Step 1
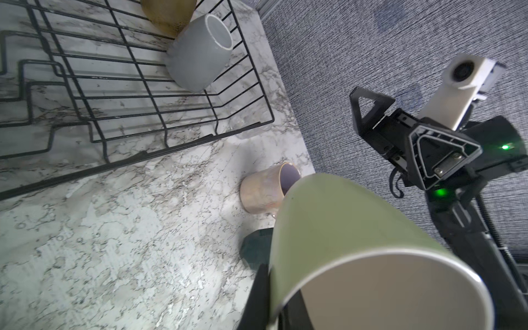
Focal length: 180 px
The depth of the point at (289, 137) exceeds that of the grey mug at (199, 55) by 0.339 m.
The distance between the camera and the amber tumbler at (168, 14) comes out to 0.301 m.
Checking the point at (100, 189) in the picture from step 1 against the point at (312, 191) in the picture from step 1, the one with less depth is the point at (312, 191) in the picture from step 1.
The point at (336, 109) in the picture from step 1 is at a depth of 0.677 m.
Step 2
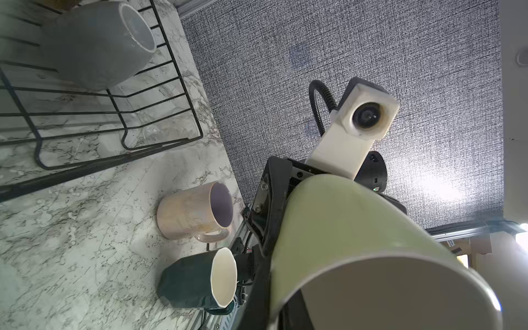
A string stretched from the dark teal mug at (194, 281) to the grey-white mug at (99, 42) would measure 0.318 m.
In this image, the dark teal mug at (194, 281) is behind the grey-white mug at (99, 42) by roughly 0.061 m.
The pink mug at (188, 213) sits 0.317 m from the camera.
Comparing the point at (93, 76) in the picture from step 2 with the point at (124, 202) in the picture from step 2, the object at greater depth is the point at (124, 202) in the picture from step 2.
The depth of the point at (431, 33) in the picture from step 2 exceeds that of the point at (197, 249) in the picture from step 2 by 0.156 m.
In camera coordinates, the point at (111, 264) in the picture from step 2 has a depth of 0.253 m.
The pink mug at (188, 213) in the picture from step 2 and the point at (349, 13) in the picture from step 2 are 0.726 m apart.
